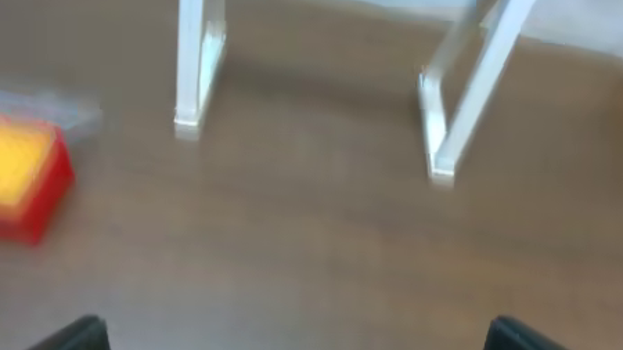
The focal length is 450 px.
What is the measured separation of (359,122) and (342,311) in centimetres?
23.6

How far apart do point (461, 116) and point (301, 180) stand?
172 millimetres

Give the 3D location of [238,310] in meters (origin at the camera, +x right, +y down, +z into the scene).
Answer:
(-0.060, 0.113, 0.372)

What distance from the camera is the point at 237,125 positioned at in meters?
0.500

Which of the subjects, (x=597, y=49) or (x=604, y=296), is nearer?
(x=604, y=296)

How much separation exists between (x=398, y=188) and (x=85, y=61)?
1.253 feet

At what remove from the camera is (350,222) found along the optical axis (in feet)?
1.474

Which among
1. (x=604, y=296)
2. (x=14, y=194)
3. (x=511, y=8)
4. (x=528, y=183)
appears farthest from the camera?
(x=528, y=183)

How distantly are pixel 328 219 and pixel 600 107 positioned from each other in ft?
1.545

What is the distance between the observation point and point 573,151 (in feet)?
1.926

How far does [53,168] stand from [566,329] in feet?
1.575

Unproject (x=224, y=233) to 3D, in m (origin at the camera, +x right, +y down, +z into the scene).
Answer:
(-0.080, 0.053, 0.413)

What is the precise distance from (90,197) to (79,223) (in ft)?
0.095

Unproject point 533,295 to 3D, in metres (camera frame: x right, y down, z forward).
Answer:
(0.213, 0.116, 0.440)

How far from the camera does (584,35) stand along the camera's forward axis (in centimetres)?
75.2

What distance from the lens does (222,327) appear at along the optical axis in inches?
14.17

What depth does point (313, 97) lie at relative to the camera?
55.2cm

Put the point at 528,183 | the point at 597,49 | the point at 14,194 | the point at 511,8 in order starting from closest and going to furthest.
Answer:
the point at 14,194, the point at 511,8, the point at 528,183, the point at 597,49

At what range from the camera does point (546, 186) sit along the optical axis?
0.538m

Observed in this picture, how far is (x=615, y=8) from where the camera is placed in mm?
717

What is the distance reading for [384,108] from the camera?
1.853 feet

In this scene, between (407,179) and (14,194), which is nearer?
(14,194)
